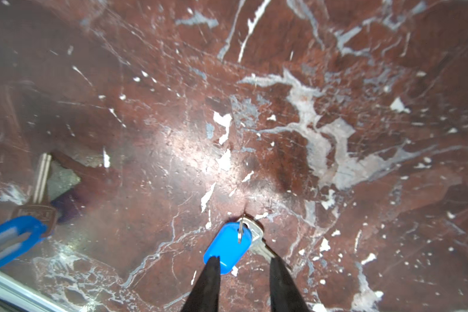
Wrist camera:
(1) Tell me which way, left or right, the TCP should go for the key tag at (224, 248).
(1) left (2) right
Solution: 1
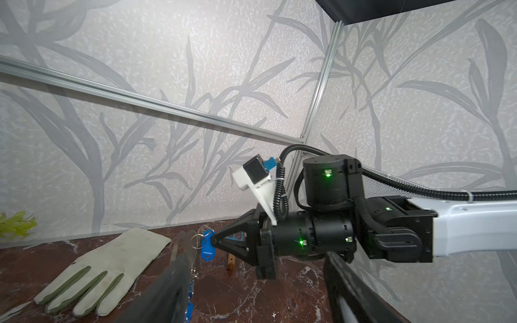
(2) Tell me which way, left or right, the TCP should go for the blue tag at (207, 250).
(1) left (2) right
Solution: 1
